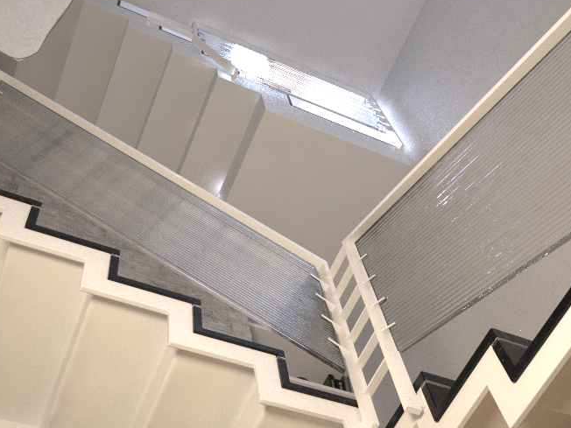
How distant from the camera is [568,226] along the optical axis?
179cm

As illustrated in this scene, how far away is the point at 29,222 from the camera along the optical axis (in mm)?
2656

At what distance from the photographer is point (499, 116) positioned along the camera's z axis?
7.44ft

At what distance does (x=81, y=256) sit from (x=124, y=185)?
21.7 inches

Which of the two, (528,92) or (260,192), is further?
(260,192)

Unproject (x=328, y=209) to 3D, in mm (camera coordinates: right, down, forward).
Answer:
(286, -27, 5125)

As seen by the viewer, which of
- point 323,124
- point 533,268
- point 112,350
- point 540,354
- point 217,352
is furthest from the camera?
point 323,124

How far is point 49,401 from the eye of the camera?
2919mm

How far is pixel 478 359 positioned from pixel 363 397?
1.84 ft

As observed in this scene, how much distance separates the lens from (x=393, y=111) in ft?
18.6

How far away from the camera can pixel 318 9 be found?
5723 mm

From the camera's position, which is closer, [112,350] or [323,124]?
[112,350]

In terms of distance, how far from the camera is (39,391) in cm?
291

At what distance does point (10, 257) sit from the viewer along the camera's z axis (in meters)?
2.65

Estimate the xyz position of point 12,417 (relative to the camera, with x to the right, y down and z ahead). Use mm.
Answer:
(-1048, 779, 2949)

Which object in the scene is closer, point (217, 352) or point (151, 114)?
point (217, 352)

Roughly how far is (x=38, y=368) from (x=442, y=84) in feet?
10.5

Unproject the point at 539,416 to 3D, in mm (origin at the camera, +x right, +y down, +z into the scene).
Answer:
(713, 567, 2115)

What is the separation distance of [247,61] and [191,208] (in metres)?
2.39

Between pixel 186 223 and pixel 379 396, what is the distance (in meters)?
1.94

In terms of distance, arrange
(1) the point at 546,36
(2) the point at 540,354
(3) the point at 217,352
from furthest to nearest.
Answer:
1. (3) the point at 217,352
2. (1) the point at 546,36
3. (2) the point at 540,354

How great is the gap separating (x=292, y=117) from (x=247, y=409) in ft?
8.49

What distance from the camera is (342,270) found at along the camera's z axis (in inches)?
211
